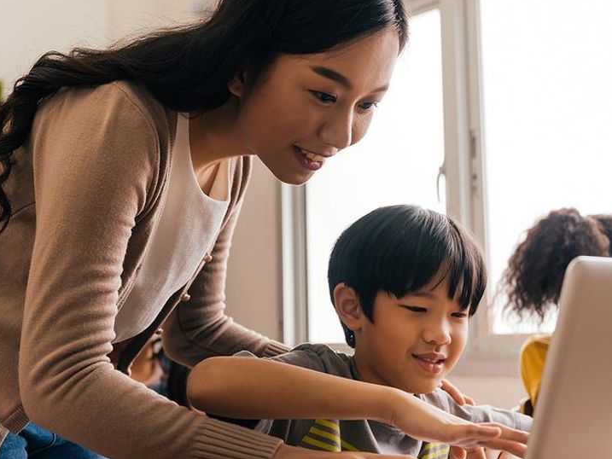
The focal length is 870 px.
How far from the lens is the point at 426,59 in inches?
120

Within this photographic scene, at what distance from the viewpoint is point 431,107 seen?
3000 millimetres

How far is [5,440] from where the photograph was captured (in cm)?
103

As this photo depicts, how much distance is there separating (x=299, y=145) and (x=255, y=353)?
0.39 m

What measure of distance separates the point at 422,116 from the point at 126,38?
2045mm

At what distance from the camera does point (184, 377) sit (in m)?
2.70

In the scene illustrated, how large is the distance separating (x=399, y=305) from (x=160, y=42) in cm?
46

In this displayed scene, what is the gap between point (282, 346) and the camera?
49.8 inches

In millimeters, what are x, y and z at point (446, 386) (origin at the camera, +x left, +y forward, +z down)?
(-201, 1241, 225)

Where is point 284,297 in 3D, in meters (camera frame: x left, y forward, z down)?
(0.08, 3.37, 0.26)

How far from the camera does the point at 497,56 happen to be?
2.79m

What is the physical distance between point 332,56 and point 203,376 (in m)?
0.38

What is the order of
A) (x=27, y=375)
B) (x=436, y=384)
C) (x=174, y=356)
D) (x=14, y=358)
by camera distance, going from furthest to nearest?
(x=174, y=356) → (x=436, y=384) → (x=14, y=358) → (x=27, y=375)

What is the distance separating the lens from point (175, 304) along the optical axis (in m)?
1.17

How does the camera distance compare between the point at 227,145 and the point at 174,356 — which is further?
the point at 174,356

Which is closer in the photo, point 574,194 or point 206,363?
point 206,363

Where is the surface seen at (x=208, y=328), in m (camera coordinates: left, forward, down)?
(0.15, 1.32, 0.15)

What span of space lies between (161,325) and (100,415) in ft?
1.89

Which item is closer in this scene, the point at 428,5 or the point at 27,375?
the point at 27,375

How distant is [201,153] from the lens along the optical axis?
1.07 m

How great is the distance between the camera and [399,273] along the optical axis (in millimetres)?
1168

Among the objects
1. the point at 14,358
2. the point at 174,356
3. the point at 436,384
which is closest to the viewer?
the point at 14,358

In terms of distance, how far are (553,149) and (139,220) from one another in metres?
1.92
